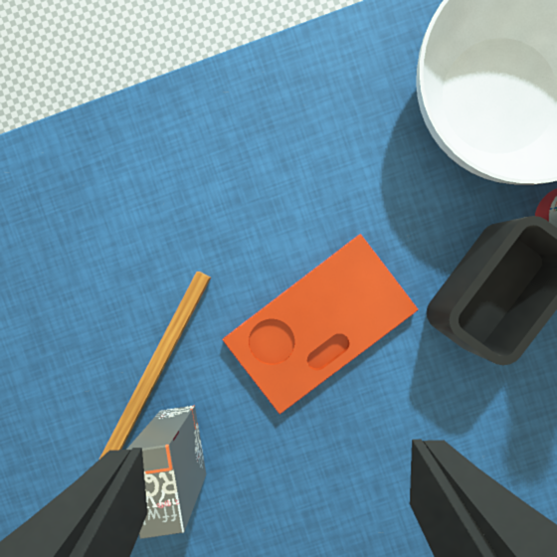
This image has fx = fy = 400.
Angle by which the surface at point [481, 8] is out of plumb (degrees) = 42
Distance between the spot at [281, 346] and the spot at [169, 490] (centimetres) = 10.7
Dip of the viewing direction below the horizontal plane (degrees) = 88
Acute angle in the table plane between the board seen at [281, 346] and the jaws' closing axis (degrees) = 36
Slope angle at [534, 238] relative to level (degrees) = 90
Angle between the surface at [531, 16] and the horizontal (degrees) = 41
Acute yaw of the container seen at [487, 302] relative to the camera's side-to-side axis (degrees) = 54
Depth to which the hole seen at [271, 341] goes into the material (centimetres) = 0.4
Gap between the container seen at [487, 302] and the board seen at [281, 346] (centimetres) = 0.8
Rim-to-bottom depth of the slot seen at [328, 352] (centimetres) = 0.6
